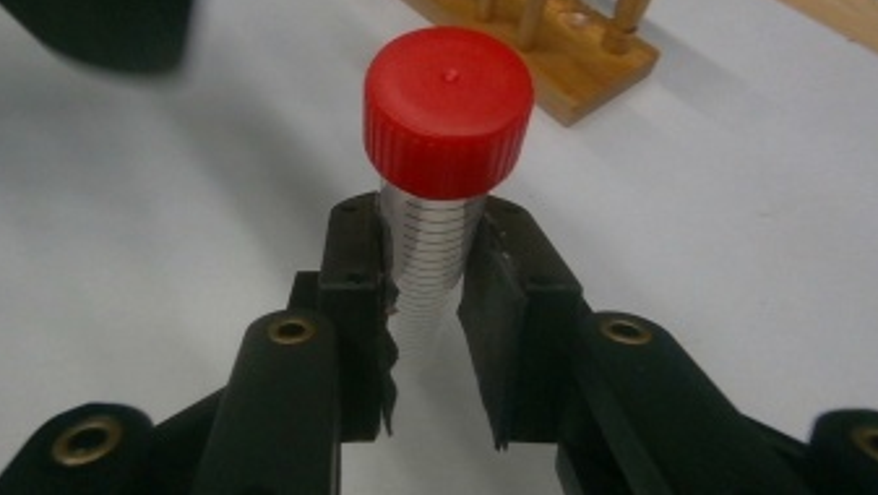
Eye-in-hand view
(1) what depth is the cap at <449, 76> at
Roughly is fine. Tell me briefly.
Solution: It's roughly 0.06 m from the lens.
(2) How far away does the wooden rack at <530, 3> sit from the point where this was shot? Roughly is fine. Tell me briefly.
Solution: Approximately 0.27 m.
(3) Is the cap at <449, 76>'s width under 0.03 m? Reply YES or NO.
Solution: YES
